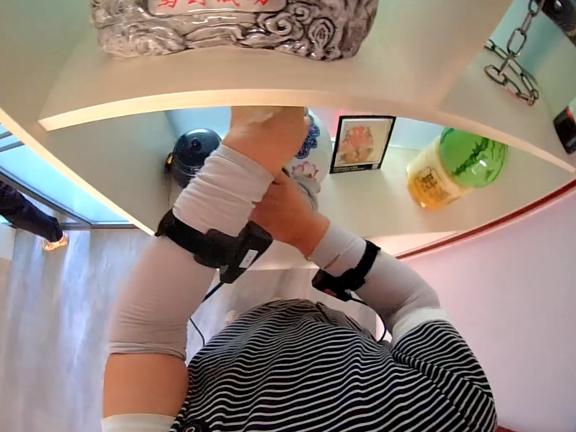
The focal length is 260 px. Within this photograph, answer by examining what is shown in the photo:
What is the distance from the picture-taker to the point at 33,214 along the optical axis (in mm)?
922

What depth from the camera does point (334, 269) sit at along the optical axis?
1.225 ft

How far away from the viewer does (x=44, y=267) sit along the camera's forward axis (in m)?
1.171

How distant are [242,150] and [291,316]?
264mm

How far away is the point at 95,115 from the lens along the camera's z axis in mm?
149

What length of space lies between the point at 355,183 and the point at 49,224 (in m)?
1.626

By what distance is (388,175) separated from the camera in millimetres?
628

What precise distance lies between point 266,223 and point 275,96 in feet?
0.697

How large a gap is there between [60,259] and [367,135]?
5.991ft

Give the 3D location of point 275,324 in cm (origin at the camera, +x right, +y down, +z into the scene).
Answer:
(-1.4, 15.4, 34.8)

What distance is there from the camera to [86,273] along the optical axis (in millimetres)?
1147

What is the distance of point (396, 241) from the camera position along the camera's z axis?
667 mm

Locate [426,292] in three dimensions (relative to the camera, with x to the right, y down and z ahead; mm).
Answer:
(206, 106, 328)

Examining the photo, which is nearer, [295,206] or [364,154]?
[295,206]

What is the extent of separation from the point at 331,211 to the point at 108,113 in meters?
0.518

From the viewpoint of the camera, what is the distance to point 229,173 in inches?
8.51

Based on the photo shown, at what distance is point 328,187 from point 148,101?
19.13 inches

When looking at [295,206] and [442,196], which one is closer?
[295,206]

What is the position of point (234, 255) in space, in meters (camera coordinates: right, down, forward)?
(-0.055, 0.041, 0.263)

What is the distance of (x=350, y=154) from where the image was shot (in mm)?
570
